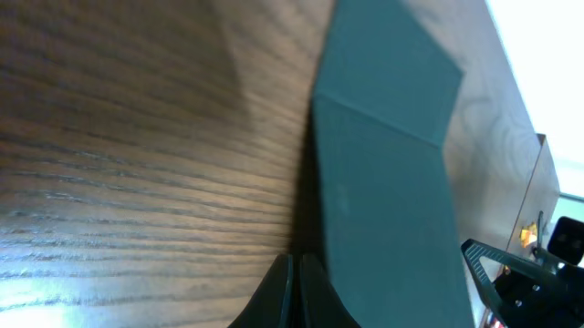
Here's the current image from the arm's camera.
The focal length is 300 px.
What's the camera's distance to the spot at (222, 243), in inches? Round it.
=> 6
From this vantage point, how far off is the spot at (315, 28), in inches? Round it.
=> 6
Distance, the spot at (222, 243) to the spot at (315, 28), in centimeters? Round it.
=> 11
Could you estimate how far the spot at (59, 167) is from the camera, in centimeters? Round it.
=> 9
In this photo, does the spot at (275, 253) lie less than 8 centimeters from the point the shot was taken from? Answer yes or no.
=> no
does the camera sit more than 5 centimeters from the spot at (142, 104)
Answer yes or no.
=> yes
